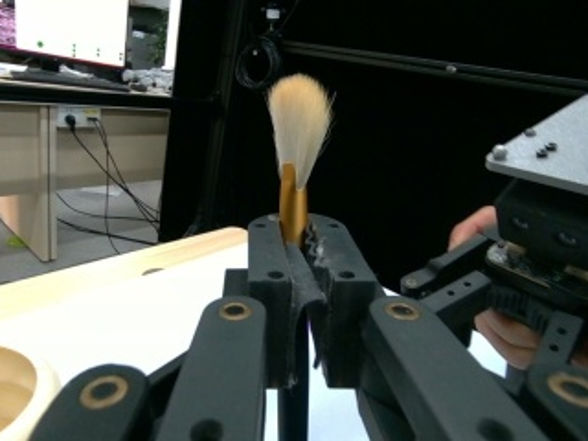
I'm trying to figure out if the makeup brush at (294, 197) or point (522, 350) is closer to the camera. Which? makeup brush at (294, 197)
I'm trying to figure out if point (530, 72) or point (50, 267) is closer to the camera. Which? point (530, 72)
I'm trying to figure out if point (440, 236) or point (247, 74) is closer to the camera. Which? point (440, 236)
